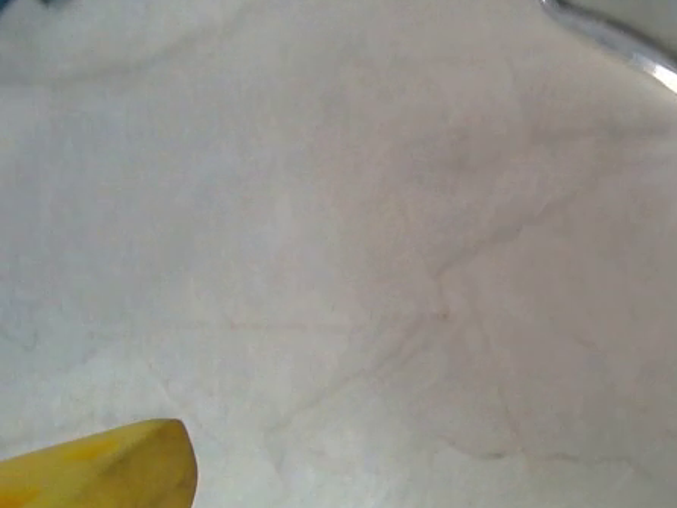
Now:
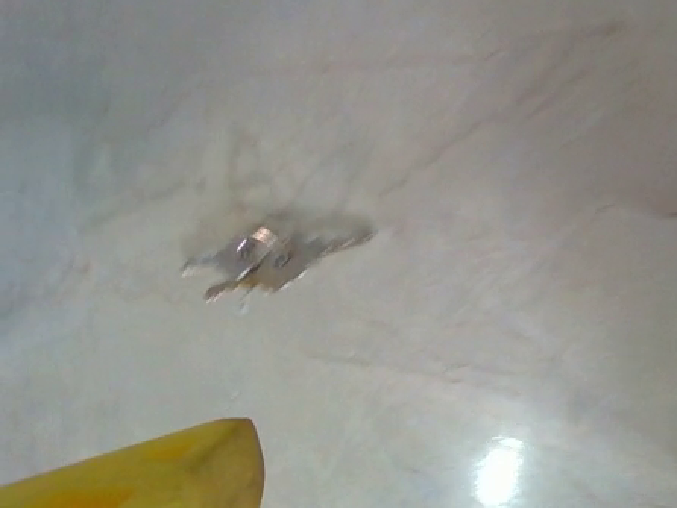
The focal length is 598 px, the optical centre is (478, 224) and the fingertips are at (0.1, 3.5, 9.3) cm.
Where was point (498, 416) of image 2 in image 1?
out of view
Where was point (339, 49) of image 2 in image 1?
[244, 313]
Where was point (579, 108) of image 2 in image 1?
[421, 372]
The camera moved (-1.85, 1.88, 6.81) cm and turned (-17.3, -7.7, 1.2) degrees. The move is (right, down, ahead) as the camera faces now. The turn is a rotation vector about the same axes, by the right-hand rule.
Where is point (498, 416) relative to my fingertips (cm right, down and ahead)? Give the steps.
Match in image 1: out of view, so can't triangulate
Depth ≈ 18.2 cm
Right of the camera = (x − centre x) × depth ÷ focal length = (498 − 478) × 18.2 ÷ 598 = 0.6 cm
Down from the camera = (y − centre y) × depth ÷ focal length = (416 − 224) × 18.2 ÷ 598 = 5.8 cm
Offset = (right, down, depth) − fingertips = (0.6, 5.8, 18.2) − (0.1, 3.5, 9.3) = (0.5, 2.3, 8.9) cm
If I closed now, would that point be between the fingertips? no
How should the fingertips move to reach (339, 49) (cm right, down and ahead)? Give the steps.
Match in image 1: (244, 313)
Lens distortion: small
With the camera's turn undone = (244, 313) rotated by (17.3, 7.7, -1.2) degrees = (333, 135)
Disparity in y = 135 − 49 = 86 px
Pixels from centre = 135 − 224 = -89 px
Depth = (focal length × move down − pixels from centre × move ahead) ÷ disparity = (598 × 1.88 − (-89) × 6.81) ÷ 86 = (1124.24 − (-606.09)) ÷ 86 = 1730.33 ÷ 86 = 20.1 cm
Right of the camera = (x − centre x) × depth ÷ focal length = (339 − 478) × 20.1 ÷ 598 = -4.7 cm
Down from the camera = (y − centre y) × depth ÷ focal length = (49 − 224) × 20.1 ÷ 598 = -5.9 cm
Offset = (right, down, depth) − fingertips = (-4.7, -5.9, 20.1) − (0.1, 3.5, 9.3) = (-4.8, -9.4, 10.8) cm
If I closed now, would that point be between the fingertips? no
